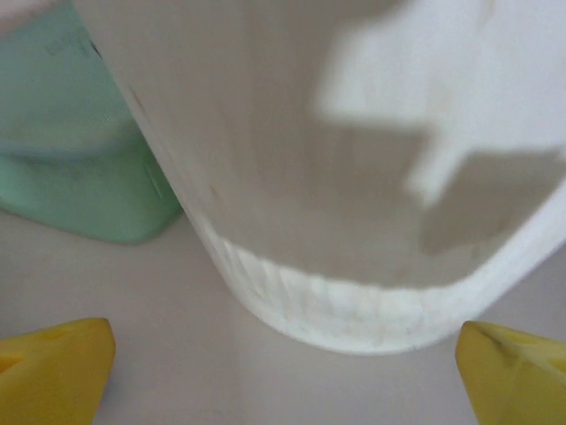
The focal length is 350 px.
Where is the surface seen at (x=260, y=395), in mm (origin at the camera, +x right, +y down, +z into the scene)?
(-11, 98, 186)

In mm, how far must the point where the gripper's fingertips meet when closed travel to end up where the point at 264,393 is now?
113

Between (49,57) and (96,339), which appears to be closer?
(96,339)

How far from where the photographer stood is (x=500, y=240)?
0.10 m

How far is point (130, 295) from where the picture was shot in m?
0.23

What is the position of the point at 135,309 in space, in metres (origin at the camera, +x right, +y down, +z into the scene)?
(-0.094, 0.063, 0.224)

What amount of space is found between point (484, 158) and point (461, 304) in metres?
0.09

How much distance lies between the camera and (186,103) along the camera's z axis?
86 mm

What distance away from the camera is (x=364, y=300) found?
13.5 centimetres

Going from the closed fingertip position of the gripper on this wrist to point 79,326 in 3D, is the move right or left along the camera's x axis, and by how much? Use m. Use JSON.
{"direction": "left", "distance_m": 0.051}

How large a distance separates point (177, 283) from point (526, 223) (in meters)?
0.20

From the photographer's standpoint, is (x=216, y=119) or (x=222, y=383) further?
(x=222, y=383)

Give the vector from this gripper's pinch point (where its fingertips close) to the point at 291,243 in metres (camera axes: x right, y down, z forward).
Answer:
(0.002, -0.023, 0.024)

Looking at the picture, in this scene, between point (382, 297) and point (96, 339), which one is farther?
point (382, 297)

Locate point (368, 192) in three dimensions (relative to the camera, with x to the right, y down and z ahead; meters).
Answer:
(0.022, -0.005, 0.087)

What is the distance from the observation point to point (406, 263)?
113 mm

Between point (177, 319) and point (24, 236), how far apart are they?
154mm

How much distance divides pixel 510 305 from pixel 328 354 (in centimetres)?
11.5

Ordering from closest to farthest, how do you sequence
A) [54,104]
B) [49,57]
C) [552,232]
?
[552,232] < [54,104] < [49,57]

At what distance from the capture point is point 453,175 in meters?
0.08

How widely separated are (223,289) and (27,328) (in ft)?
0.41

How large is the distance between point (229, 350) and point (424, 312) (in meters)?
0.11

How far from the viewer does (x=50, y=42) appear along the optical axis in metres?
0.29

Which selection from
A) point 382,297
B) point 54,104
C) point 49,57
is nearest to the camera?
point 382,297

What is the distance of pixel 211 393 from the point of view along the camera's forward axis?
0.19 meters

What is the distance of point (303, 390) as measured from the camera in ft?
0.61

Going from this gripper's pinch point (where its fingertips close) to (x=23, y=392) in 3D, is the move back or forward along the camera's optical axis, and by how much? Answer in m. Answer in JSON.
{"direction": "back", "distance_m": 0.030}
